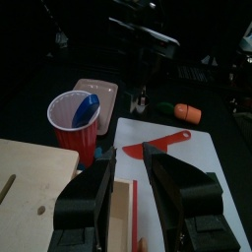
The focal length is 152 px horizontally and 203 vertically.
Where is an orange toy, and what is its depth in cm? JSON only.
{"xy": [187, 112], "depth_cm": 40.4}
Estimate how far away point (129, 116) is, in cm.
42.5
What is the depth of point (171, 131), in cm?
40.0
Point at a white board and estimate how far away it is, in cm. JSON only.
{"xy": [182, 155], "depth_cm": 35.4}
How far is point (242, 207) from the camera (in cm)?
28.8
